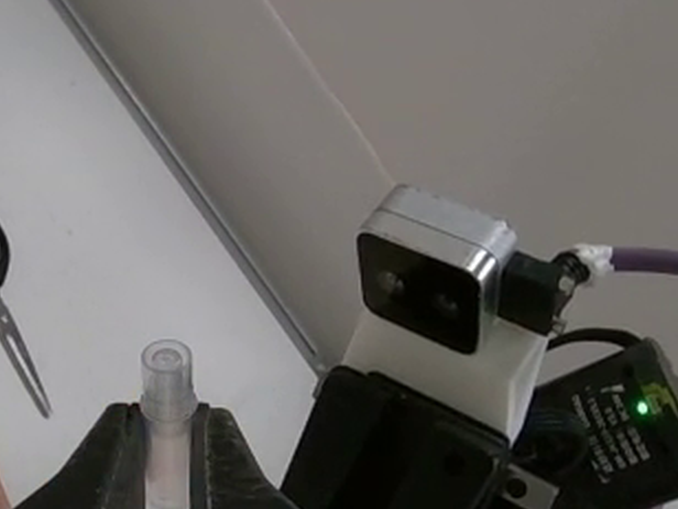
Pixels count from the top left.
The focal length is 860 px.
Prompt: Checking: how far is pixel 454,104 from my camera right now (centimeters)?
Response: roughly 79.3 cm

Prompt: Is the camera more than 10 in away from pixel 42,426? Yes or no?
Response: yes

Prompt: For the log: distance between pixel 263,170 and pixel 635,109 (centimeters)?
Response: roughly 33.4 cm

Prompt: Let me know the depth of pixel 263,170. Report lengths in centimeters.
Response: roughly 86.3 cm

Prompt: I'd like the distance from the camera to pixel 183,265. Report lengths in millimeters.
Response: roughly 753 mm

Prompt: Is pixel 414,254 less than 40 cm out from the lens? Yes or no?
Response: yes

